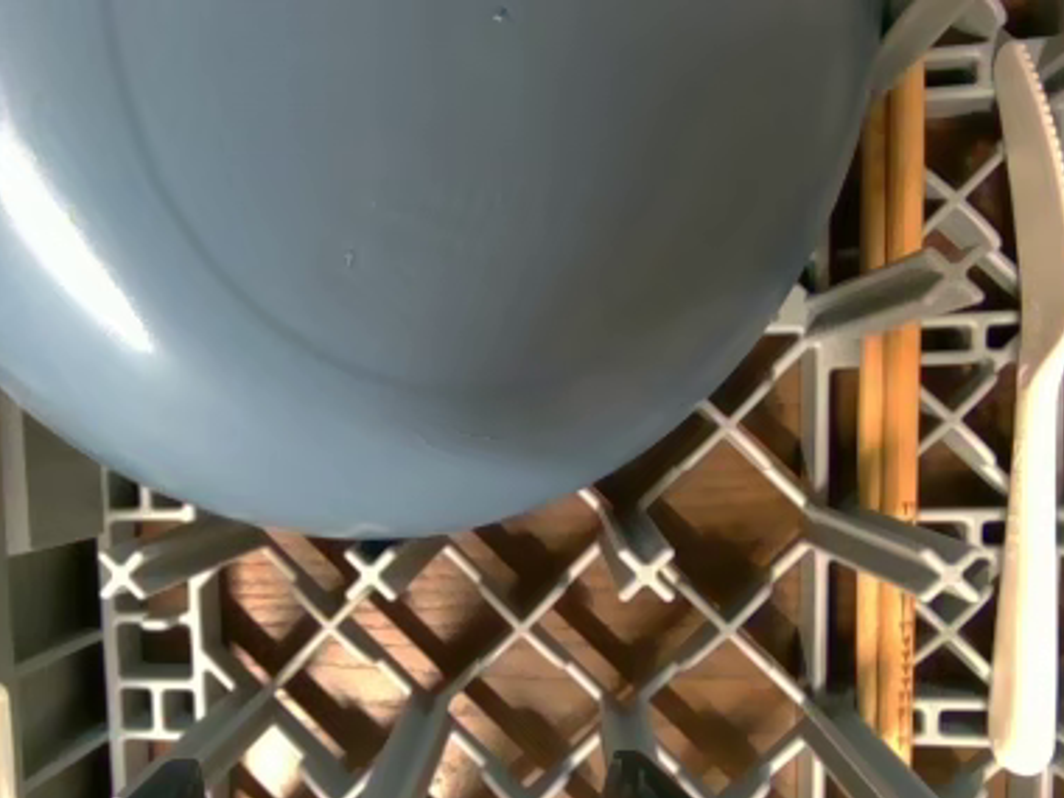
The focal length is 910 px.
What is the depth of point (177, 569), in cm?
20.2
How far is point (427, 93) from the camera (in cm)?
13.5
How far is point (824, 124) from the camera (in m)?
0.17
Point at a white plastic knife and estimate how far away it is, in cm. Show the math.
Pixel: (1023, 662)
Edges: (1033, 771), (1039, 82)
Apparent span = sqrt((1039 - 1033)^2 + (771 - 82)^2) = 689 px
Actual span ≈ 15.9 cm
Distance from the camera = focal length * actual span / apparent span = 910 * 15.9 / 689 = 21.0 cm
